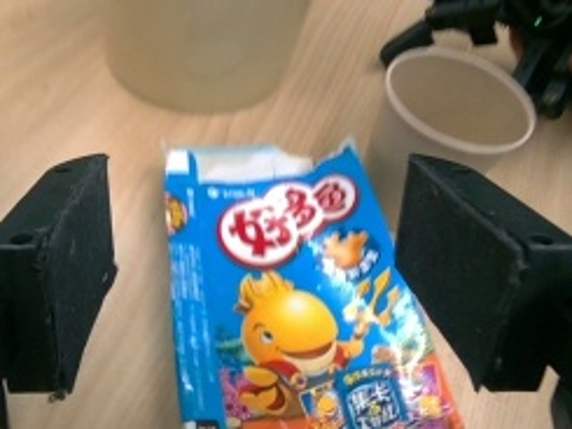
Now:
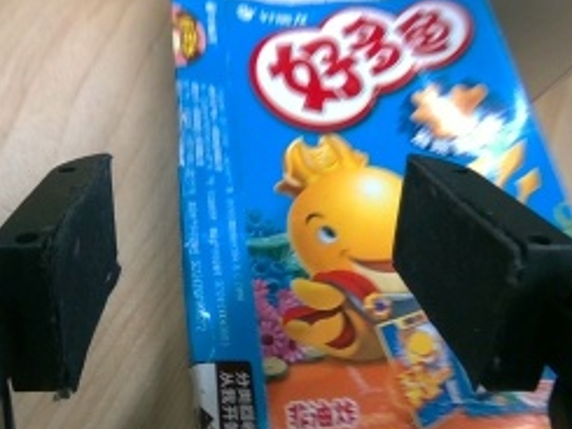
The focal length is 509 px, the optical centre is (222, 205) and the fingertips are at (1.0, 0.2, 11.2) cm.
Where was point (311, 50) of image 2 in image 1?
[257, 214]
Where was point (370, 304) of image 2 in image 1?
[294, 380]
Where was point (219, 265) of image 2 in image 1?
[197, 360]
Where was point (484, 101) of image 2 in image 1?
[366, 242]
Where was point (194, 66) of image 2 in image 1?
[180, 233]
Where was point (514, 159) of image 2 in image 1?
[385, 280]
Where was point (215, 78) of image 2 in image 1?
[194, 239]
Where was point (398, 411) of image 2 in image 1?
out of view
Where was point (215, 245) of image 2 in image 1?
[195, 348]
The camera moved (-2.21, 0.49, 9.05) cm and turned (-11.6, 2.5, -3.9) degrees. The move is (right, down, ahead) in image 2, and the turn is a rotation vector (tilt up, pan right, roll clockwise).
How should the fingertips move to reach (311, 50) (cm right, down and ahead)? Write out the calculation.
Same point in image 1: (257, 214)
Lens distortion: small
Without the rotation = (257, 214) rotated by (11.6, -2.5, 3.9) degrees = (238, 112)
Disparity in x = 238 − 311 = -73 px
Pixels from centre = 238 − 222 = 16 px
Depth = (focal length × move right − pixels from centre × move ahead) / disparity = (509 × (-2.21) − 16 × 9.05) / (-73) = (-1124.89 − 144.8) / (-73) = -1269.69 / (-73) = 17.4 cm
Right of the camera = (x − centre x) × depth / focal length = (311 − 222) × 17.4 / 509 = 3.0 cm
Down from the camera = (y − centre y) × depth / focal length = (50 − 205) × 17.4 / 509 = -5.3 cm
From the fingertips = (right, down, depth) − fingertips = (3.0, -5.3, 17.4) − (1.0, 0.2, 11.2) = (2.0, -5.5, 6.2) cm
Is that point where the fingertips would close? no
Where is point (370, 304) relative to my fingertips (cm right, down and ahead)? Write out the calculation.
Same point in image 1: (294, 380)
Lens distortion: small
Without the rotation = (294, 380) rotated by (11.6, -2.5, 3.9) degrees = (261, 274)
Disparity in x = 261 − 370 = -109 px
Pixels from centre = 261 − 222 = 39 px
Depth = (focal length × move right − pixels from centre × move ahead) / disparity = (509 × (-2.21) − 39 × 9.05) / (-109) = (-1124.89 − 352.95) / (-109) = -1477.84 / (-109) = 13.6 cm
Right of the camera = (x − centre x) × depth / focal length = (370 − 222) × 13.6 / 509 = 4.0 cm
Down from the camera = (y − centre y) × depth / focal length = (304 − 205) × 13.6 / 509 = 2.6 cm
From the fingertips = (right, down, depth) − fingertips = (4.0, 2.6, 13.6) − (1.0, 0.2, 11.2) = (3.0, 2.4, 2.4) cm
Is that point where the fingertips would close? no
